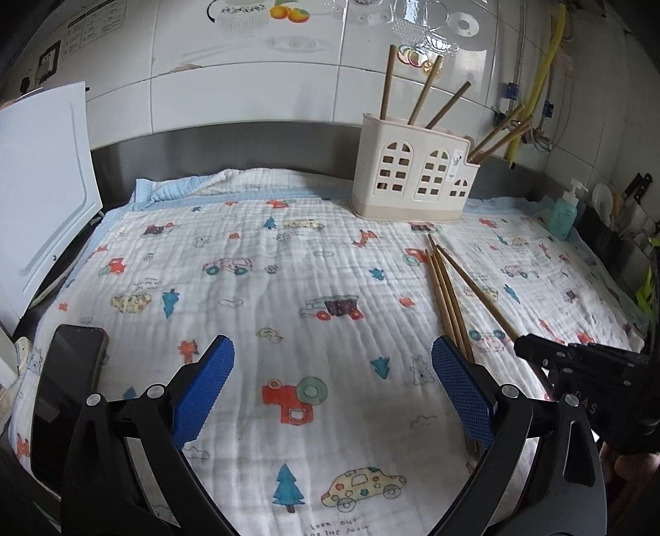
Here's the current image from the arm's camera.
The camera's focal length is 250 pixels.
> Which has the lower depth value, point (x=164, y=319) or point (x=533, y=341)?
point (x=533, y=341)
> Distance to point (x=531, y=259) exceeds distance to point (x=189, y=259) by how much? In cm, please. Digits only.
8.8
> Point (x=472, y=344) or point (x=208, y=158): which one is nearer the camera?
point (x=472, y=344)
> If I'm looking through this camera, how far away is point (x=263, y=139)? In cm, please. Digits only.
36.8
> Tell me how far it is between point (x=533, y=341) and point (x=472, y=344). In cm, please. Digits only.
6.2
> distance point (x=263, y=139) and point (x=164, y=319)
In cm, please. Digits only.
31.6
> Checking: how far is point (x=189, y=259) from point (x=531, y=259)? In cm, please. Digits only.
49.7
